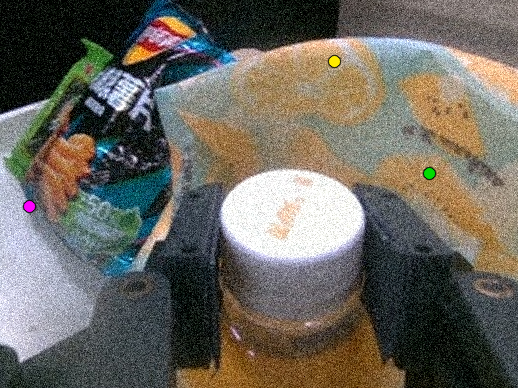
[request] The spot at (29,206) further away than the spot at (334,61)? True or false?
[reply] true
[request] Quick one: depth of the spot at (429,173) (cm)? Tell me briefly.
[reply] Roughly 13.6 cm.
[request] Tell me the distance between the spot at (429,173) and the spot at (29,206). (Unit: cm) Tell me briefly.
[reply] approx 34.9 cm
